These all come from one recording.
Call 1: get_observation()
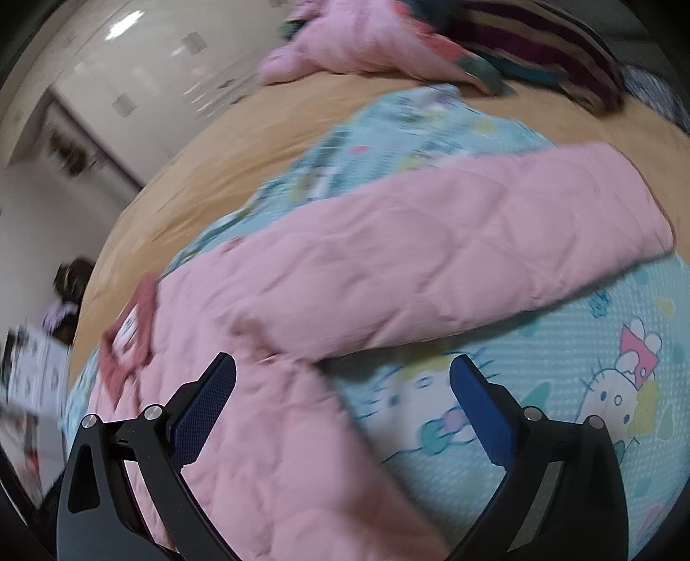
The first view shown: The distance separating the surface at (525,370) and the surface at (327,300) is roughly 14.1cm.
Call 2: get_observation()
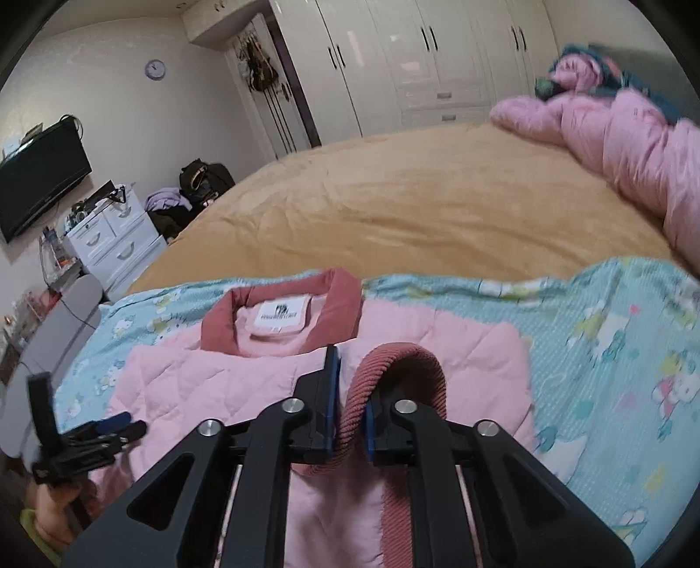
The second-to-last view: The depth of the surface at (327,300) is 16.9cm.
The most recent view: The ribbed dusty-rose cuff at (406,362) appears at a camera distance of 9.7cm.
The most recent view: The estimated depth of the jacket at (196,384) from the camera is 23.2cm.
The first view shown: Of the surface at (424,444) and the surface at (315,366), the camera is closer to the surface at (424,444).
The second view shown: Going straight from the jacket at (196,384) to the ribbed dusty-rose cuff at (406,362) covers 23.5cm.
